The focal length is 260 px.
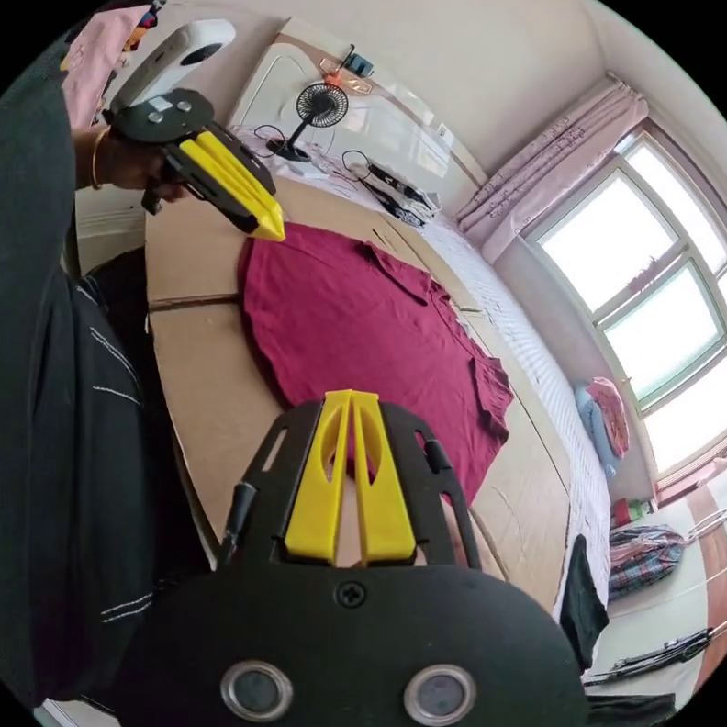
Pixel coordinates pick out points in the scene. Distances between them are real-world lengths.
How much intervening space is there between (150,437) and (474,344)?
93.1 cm

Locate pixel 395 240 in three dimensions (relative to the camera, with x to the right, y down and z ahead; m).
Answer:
(0.146, -0.554, 1.100)

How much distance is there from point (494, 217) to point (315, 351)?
3.341 m

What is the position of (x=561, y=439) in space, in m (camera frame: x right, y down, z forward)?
(1.138, 0.393, 1.196)

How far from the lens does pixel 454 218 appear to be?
115.50 inches

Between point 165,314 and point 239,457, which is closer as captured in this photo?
point 239,457

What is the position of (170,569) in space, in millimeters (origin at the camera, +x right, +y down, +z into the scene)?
(-216, 224, 176)

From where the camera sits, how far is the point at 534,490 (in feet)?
2.018

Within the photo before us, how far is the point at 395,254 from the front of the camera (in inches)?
37.94

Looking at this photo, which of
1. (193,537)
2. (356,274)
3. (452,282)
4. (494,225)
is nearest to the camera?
(193,537)

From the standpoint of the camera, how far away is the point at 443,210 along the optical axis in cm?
275.8

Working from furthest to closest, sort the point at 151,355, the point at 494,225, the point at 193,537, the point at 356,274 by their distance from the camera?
the point at 494,225 → the point at 356,274 → the point at 151,355 → the point at 193,537

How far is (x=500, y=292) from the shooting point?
2.332 metres

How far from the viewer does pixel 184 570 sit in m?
0.187

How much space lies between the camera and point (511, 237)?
2660mm

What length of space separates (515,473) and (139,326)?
89.4cm

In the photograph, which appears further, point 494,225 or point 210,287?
point 494,225

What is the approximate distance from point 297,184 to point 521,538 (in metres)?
1.312

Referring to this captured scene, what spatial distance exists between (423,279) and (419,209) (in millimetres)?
947

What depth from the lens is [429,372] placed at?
568 millimetres

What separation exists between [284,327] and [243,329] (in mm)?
65

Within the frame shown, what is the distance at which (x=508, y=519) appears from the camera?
18.17 inches

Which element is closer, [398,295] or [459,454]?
[459,454]
